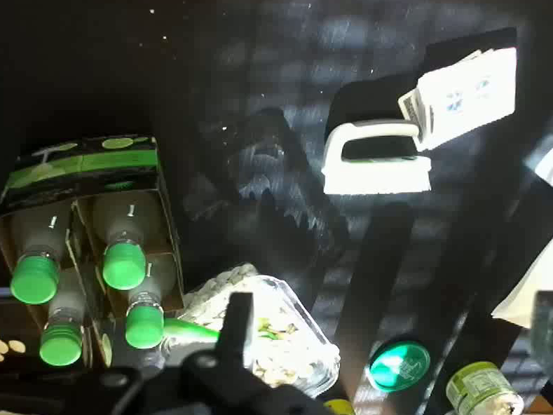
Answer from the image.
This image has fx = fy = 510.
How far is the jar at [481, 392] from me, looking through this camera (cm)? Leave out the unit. 72.9
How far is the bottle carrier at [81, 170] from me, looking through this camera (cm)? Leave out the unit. 40.1
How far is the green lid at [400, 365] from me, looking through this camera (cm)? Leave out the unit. 70.3
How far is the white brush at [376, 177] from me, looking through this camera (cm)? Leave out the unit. 51.3
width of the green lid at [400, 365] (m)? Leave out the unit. 0.085
